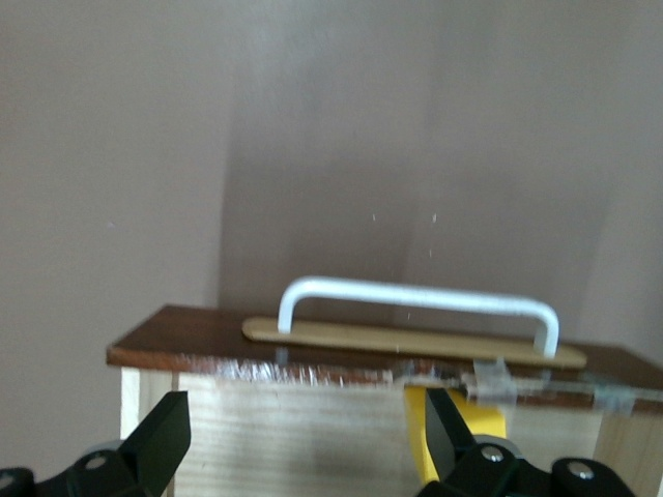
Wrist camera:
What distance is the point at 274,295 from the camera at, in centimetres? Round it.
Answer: 37
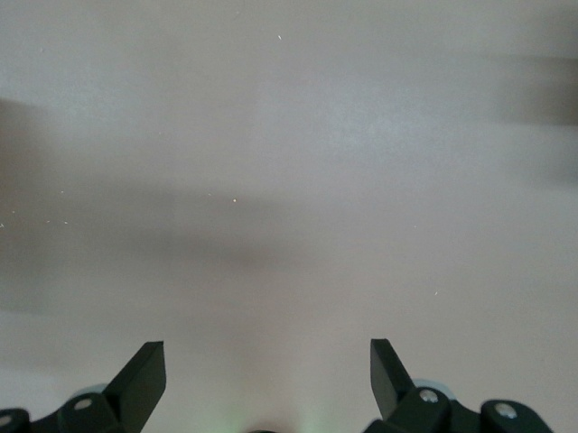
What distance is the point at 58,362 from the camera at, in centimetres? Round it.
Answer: 69
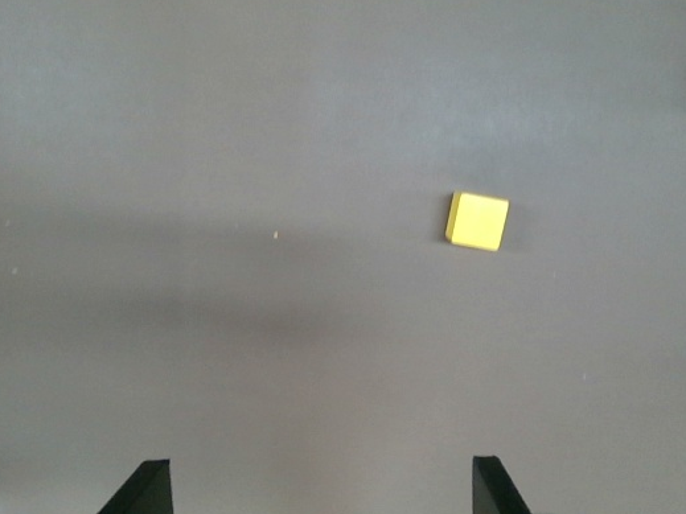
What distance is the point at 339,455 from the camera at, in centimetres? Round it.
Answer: 62
